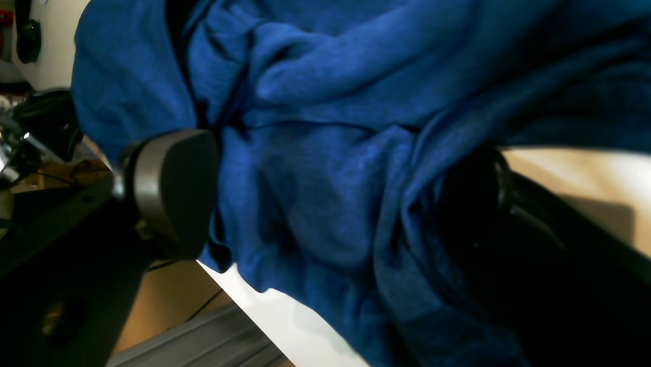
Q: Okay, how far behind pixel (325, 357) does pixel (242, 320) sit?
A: Close to 0.127 m.
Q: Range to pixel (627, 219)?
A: About 0.080 m.
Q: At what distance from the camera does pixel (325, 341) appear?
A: It's about 0.158 m away.
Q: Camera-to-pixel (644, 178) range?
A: Pixel (644, 178) sits about 0.076 m away.
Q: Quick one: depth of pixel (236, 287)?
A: Its depth is about 0.204 m.
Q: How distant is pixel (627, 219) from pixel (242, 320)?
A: Just about 0.288 m.
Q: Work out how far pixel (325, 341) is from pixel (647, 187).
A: Somewhere around 0.142 m.
